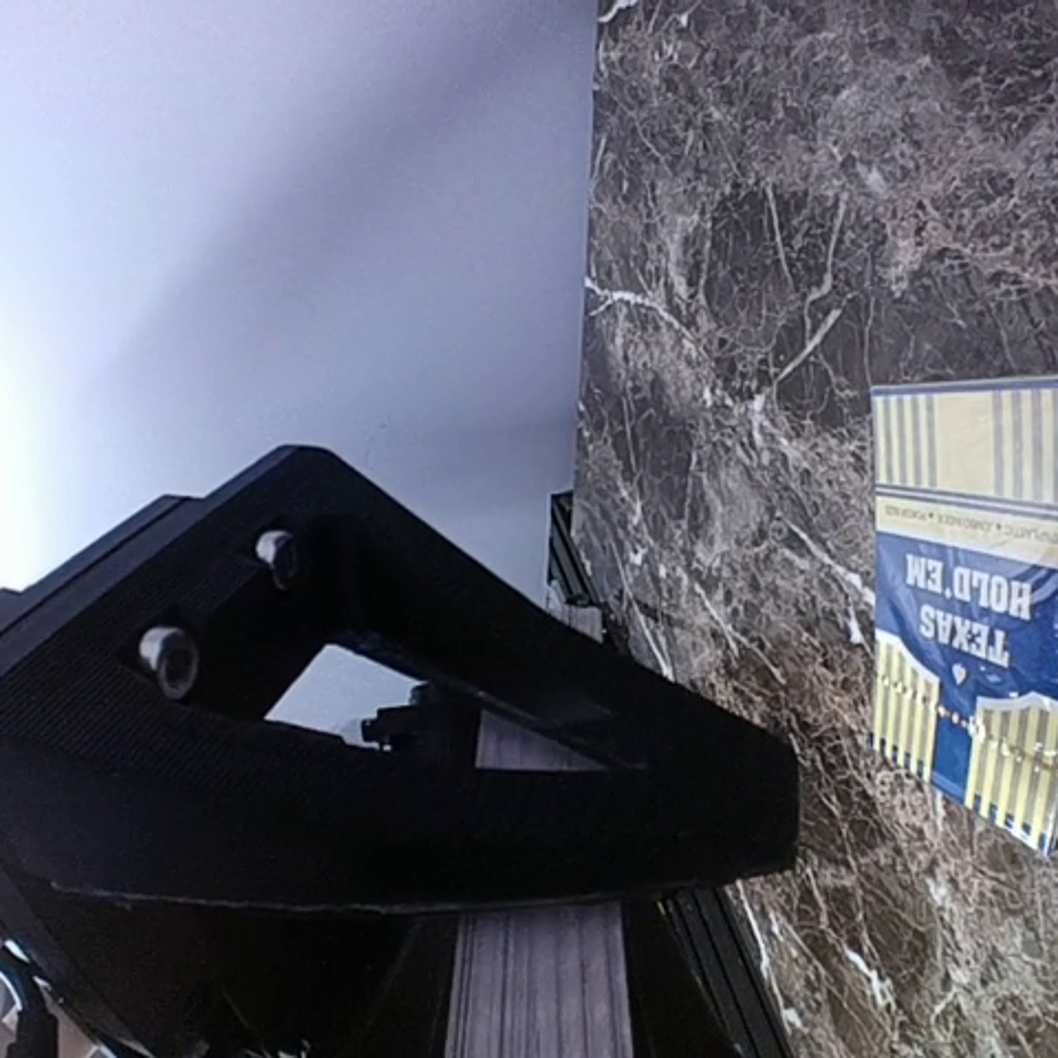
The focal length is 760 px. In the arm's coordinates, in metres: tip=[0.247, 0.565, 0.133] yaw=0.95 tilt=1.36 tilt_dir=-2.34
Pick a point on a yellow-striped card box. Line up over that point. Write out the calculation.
Yellow-striped card box: at (1010, 479)
Going straight down, the gripper lands at: (1054, 771)
Gap right in the picture ≈ -0.025 m
Gap up in the picture ≈ 0.049 m
Picture right, in the arm's axes = (cos(yaw), sin(yaw)) = (cos(0.95), sin(0.95)) = (0.582, 0.813)
Picture up, in the arm's axes = (-sin(yaw), cos(yaw)) = (-0.813, 0.582)
Move = gap right × picture right + gap up × picture up = -0.025 × (0.582, 0.813) + 0.049 × (-0.813, 0.582) = (-0.054, 0.008) m
Target = tip + move = (0.247, 0.565) + (-0.054, 0.008) = (0.193, 0.573) m
Length of the move = √((-0.054)² + 0.008²) = 0.055 m
Lined up before the move (within 0.02 m)? 0.055 ≥ 0.02, so no
